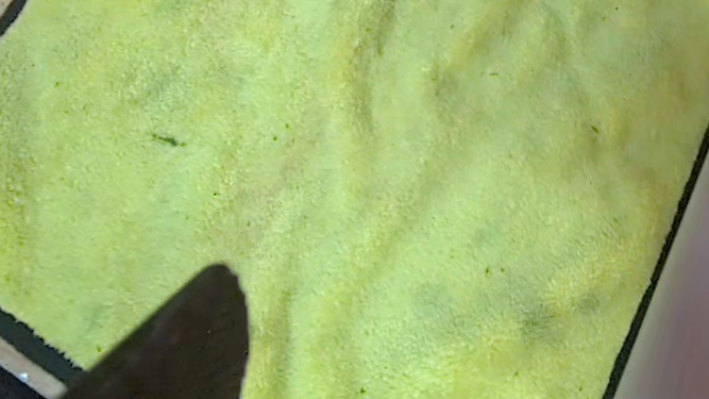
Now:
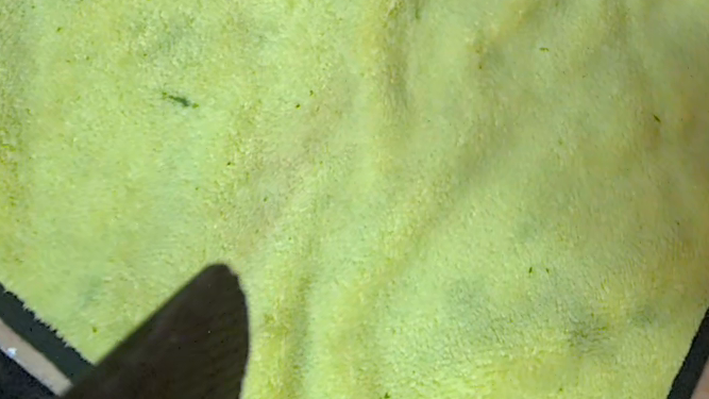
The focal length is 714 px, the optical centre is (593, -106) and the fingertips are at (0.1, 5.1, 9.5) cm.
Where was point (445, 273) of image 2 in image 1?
[412, 279]
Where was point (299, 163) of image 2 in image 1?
[277, 189]
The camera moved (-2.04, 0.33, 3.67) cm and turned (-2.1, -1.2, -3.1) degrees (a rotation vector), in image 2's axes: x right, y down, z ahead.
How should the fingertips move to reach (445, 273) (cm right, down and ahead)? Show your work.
In image 1: (412, 279)
Lens distortion: small, but non-square pixels can throw off triangulation
Estimated depth ~ 23.7 cm
Right of the camera ~ -4.9 cm
Down from the camera ~ 11.8 cm
From the fingertips = (right, down, depth) - fingertips = (-4.9, 11.8, 23.7) - (0.1, 5.1, 9.5) = (-5.0, 6.7, 14.2) cm
Between the fingers? no
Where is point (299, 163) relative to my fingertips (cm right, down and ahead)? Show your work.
In image 1: (277, 189)
Lens distortion: small, but non-square pixels can throw off triangulation
Estimated depth ~ 24.7 cm
Right of the camera ~ -10.2 cm
Down from the camera ~ 8.7 cm
From the fingertips = (right, down, depth) - fingertips = (-10.2, 8.7, 24.7) - (0.1, 5.1, 9.5) = (-10.3, 3.6, 15.2) cm
Between the fingers? no
